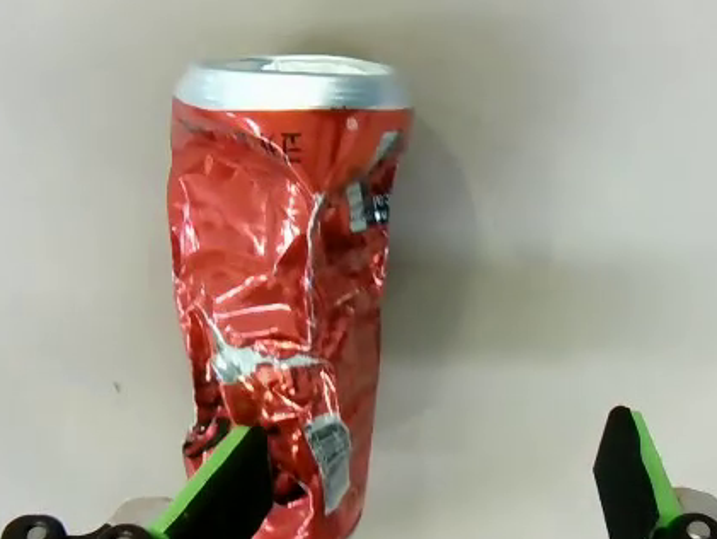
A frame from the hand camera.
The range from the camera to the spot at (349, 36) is 14.7 cm.
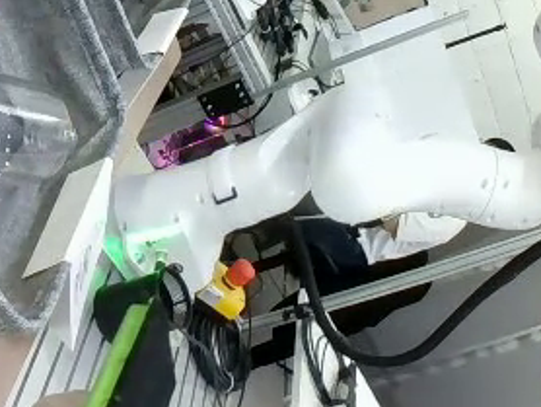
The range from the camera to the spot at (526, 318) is 359.9 cm.
